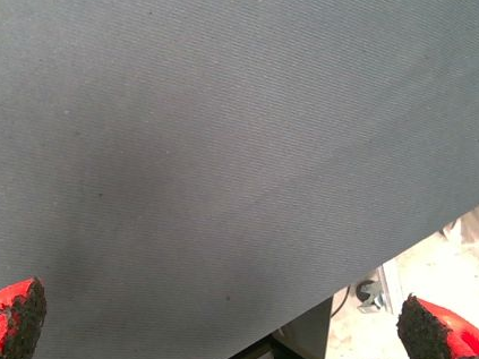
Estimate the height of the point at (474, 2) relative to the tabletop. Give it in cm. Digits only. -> 0.0
